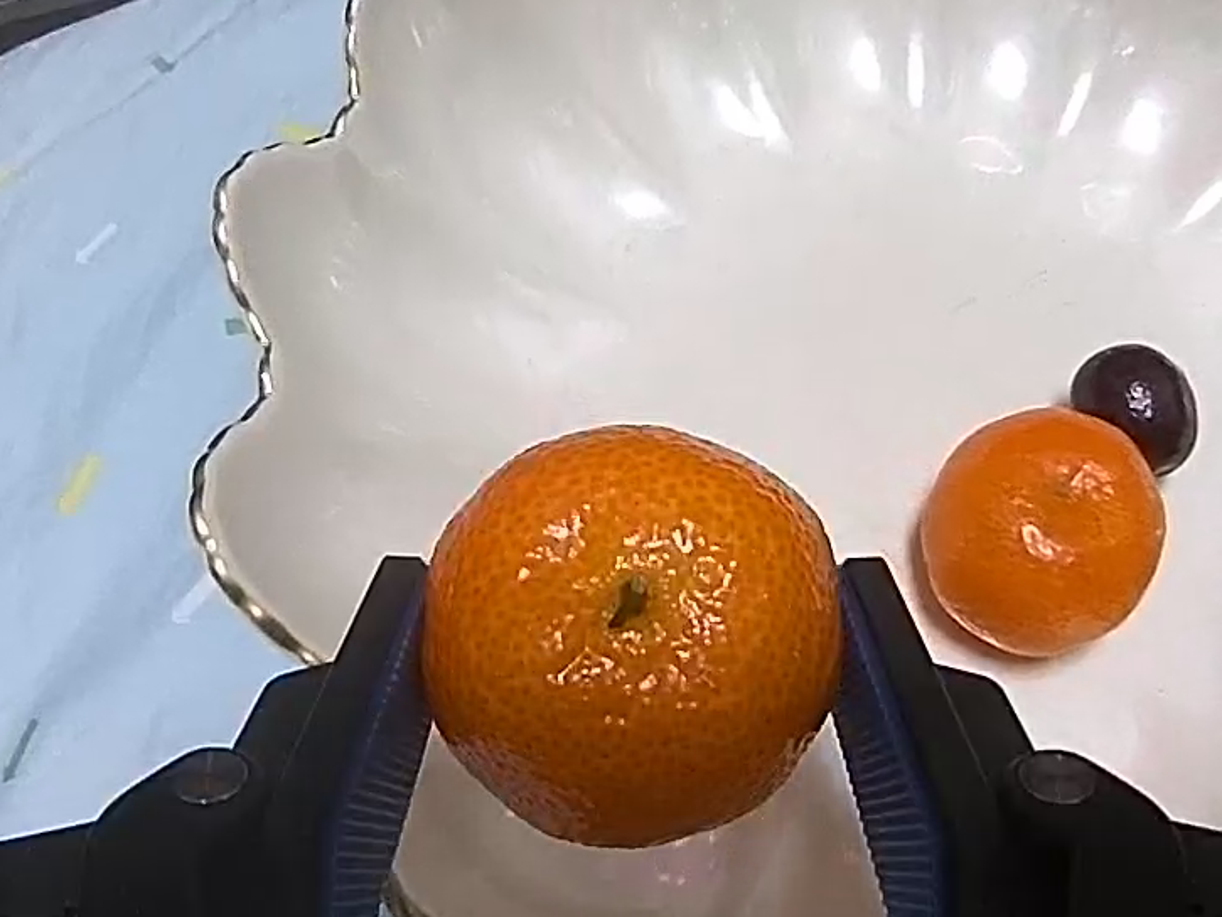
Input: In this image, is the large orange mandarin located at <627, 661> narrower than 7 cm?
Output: yep
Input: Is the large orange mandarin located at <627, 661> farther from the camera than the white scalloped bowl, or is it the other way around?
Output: the white scalloped bowl
